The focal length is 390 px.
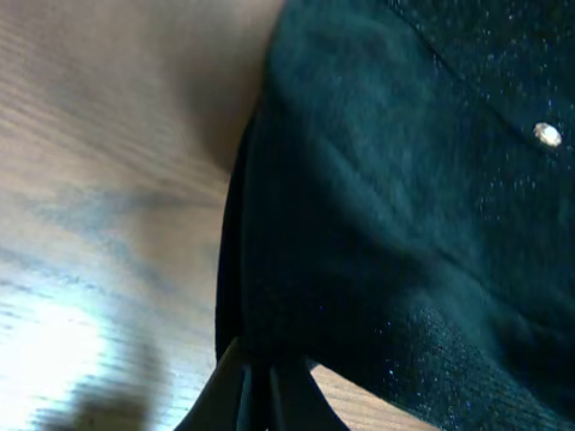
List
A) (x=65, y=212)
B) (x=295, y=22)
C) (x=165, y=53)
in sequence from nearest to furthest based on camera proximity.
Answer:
(x=65, y=212) < (x=165, y=53) < (x=295, y=22)

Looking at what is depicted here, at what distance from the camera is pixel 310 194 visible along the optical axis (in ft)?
0.937

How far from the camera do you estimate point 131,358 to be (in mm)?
241

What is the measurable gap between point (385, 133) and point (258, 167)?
107 mm

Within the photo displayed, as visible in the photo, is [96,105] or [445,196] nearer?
[96,105]

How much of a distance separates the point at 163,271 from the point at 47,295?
71mm

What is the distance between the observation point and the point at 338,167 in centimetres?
29.3

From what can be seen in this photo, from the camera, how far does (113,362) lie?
0.777 ft

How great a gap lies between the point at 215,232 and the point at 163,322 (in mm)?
69

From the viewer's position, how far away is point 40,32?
234 mm

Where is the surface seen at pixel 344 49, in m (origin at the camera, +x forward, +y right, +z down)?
(0.308, 0.044, -0.129)

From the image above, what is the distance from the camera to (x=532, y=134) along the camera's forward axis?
35.8 centimetres

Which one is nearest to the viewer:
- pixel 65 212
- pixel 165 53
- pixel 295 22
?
pixel 65 212

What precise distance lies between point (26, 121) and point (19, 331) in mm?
129

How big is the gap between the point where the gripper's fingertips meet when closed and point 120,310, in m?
0.178

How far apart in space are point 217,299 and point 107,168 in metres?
0.113

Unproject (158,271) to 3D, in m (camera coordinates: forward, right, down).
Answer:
(0.251, -0.085, 0.037)

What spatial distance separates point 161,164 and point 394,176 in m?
0.177

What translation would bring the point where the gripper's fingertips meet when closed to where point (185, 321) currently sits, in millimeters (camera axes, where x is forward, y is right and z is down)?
(160, -59, 37)

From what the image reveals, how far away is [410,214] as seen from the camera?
31.7cm

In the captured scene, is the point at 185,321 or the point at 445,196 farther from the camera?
the point at 445,196

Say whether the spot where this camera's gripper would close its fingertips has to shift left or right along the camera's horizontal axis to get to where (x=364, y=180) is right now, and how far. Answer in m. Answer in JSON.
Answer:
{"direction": "right", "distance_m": 0.067}

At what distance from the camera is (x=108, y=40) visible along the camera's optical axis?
0.249 m

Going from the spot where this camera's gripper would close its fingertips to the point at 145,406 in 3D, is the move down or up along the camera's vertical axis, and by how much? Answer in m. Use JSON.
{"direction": "down", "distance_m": 0.089}

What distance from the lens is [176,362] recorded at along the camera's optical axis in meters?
0.251

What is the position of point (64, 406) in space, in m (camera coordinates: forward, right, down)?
(0.225, -0.137, 0.117)

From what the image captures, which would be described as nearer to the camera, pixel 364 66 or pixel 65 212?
pixel 65 212
